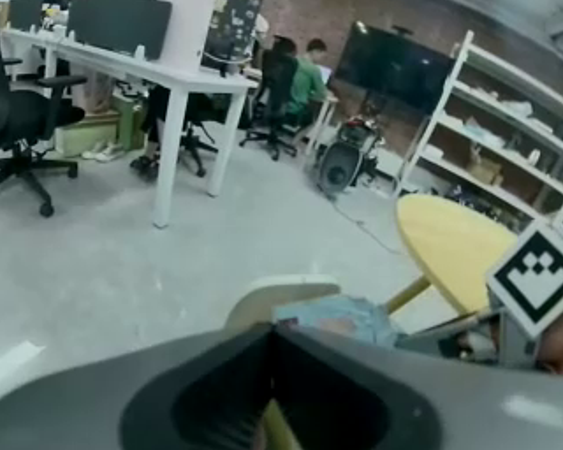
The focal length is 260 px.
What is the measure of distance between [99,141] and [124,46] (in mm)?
929

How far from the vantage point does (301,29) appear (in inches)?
120.04

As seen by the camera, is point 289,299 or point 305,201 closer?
point 289,299

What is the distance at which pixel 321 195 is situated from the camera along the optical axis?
2.282 metres

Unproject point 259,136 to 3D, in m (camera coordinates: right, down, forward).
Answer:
(-0.241, -0.989, 2.822)

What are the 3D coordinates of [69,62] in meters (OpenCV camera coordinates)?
(-1.392, -1.034, 1.230)

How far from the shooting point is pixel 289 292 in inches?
15.11

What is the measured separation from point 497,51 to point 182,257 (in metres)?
4.095

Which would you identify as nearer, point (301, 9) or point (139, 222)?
point (139, 222)

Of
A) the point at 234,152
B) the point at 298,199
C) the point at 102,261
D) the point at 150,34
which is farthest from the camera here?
the point at 234,152

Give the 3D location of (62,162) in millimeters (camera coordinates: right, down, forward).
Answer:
(-1241, -324, 1199)

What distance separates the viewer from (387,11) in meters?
2.626

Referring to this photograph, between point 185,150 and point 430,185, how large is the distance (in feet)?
9.873

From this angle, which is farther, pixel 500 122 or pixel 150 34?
pixel 500 122

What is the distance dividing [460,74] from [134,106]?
357.7cm

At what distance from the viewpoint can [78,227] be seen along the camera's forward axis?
3.437ft

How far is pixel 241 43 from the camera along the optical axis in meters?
1.038

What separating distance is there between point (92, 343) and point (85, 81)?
108.7 cm

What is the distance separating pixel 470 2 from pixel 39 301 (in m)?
4.614

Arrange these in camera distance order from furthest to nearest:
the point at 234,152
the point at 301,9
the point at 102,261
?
the point at 301,9
the point at 234,152
the point at 102,261

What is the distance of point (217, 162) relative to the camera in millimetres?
1558

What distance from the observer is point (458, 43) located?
8.246 feet

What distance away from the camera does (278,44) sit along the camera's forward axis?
6.868 ft
